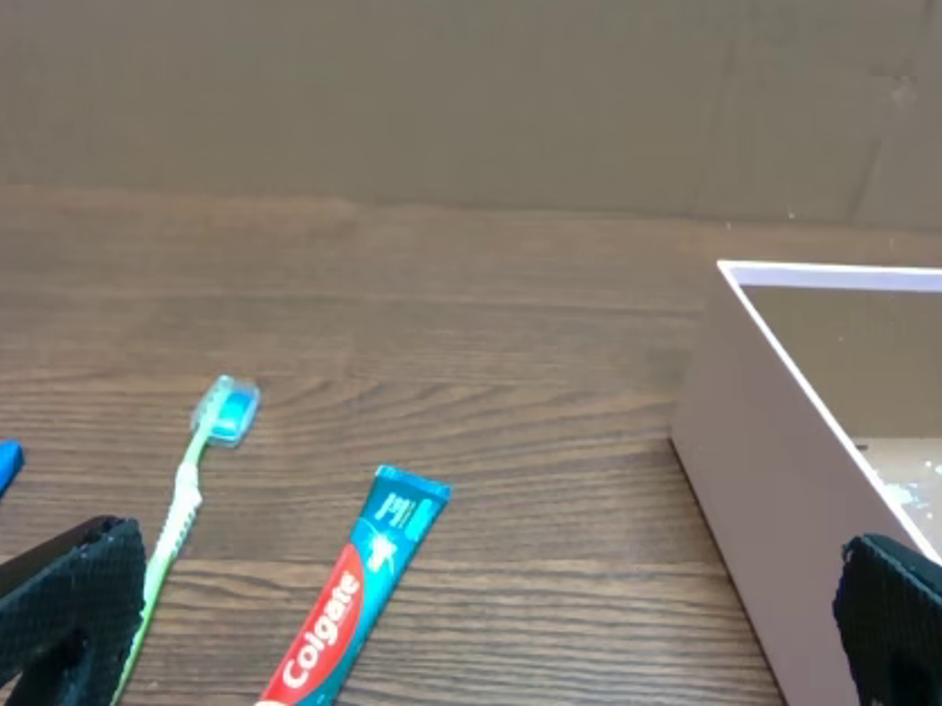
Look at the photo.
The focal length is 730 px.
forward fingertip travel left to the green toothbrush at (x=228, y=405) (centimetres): 22.9
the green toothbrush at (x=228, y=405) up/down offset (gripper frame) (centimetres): down by 13.1
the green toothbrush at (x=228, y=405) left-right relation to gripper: left
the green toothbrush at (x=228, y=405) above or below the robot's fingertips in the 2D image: above
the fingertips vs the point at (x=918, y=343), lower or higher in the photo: lower
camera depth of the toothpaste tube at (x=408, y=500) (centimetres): 31.5
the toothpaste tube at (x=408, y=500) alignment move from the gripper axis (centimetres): left by 3.4 and down by 14.2
